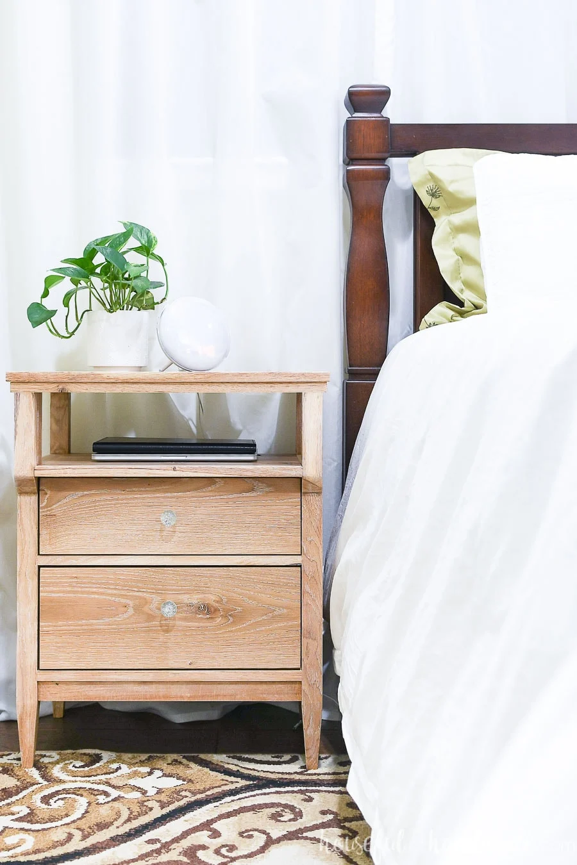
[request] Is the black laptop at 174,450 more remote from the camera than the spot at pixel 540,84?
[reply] No
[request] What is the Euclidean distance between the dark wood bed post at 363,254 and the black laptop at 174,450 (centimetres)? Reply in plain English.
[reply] The real-world distance between the dark wood bed post at 363,254 and the black laptop at 174,450 is approximately 57.7 centimetres.
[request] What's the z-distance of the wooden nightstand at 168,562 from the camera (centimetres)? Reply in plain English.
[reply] The distance from the camera to the wooden nightstand at 168,562 is 195.6 centimetres.
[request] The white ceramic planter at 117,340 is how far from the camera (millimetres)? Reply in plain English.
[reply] The z-distance from the camera to the white ceramic planter at 117,340 is 2082 millimetres.
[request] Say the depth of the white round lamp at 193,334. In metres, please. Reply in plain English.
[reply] The depth of the white round lamp at 193,334 is 2.053 metres.
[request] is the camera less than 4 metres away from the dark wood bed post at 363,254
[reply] Yes
